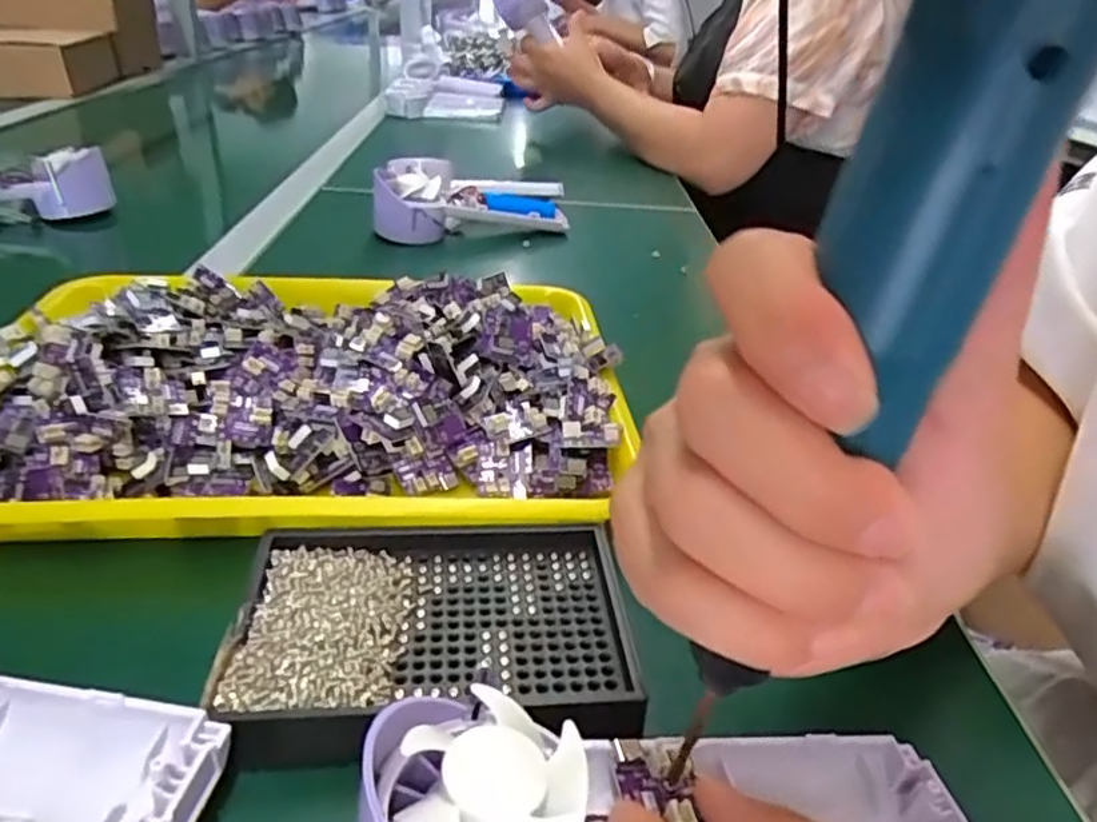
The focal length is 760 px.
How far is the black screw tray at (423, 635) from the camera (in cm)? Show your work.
Edges: (202, 694), (638, 665)
Real size ≈ 15.8 cm
Size in the image = √((638 - 202)² + (694 - 665)²) = 437 px
Depth = focal length · real size / size in the image = 760 · 15.8 / 437 = 27.5 cm
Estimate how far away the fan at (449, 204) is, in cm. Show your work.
Edges: (372, 193), (563, 193)
Real size ≈ 18.1 cm
Size in the image = 563 - 372 = 191 px
Depth = focal length · real size / size in the image = 760 · 18.1 / 191 = 72.0 cm
